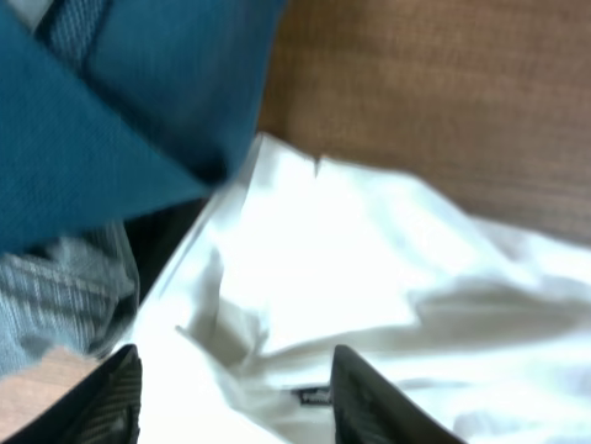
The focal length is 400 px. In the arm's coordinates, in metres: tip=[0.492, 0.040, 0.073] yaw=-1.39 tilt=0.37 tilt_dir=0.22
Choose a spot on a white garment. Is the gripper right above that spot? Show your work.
White garment: pixel (330, 257)
Spot straight below the gripper: (239, 287)
Gap right in the image ≈ 0.037 m
Gap up in the image ≈ 0.015 m
Image right, in the arm's axes = (cos(yaw), sin(yaw)) = (cos(-1.39), sin(-1.39)) = (0.180, -0.984)
Image up, in the arm's axes = (-sin(yaw), cos(yaw)) = (0.984, 0.180)
Move = gap right × image right + gap up × image up = 0.037 × (0.180, -0.984) + 0.015 × (0.984, 0.180) = (0.021, -0.034) m
Target = tip + move = (0.492, 0.040) + (0.021, -0.034) = (0.513, 0.006) m
Length of the move = √(0.021² + (-0.034)²) = 0.040 m
Lined up (within 0.02 m)? 0.040 ≥ 0.02, so no
